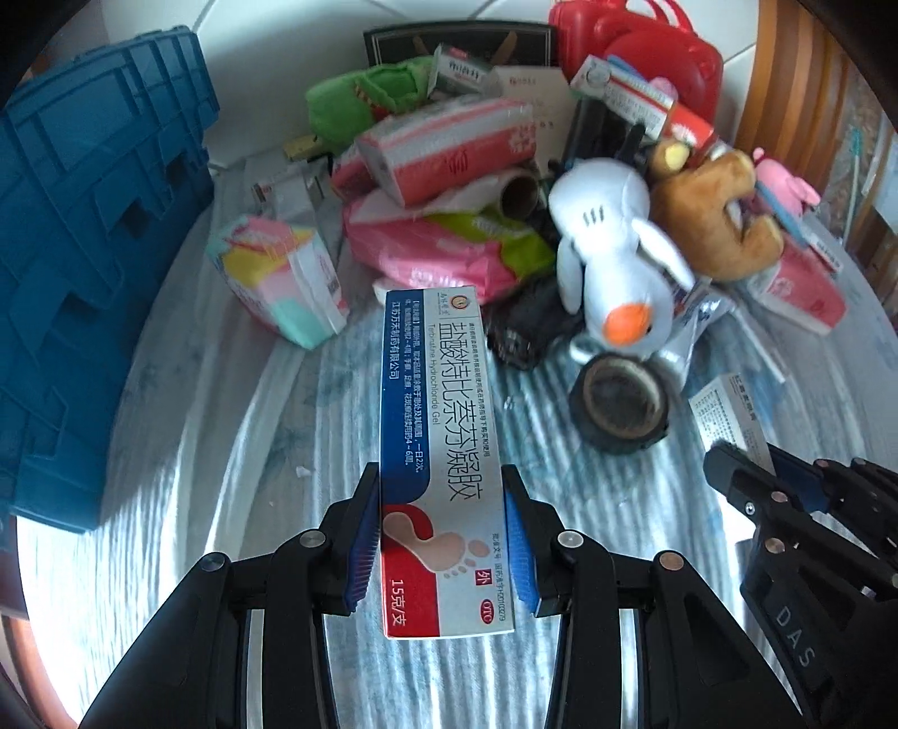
How wide do my fingers need to spread to hold the long gel box at (435, 448)?
[1] 0.7 inches [2] 1.5 inches [3] 0.3 inches [4] 3.1 inches
=> [2] 1.5 inches
Which of the long gel box at (435, 448) and the striped cloth at (224, 448) is the camera farther from?
[1] the striped cloth [2] the long gel box
=> [1] the striped cloth
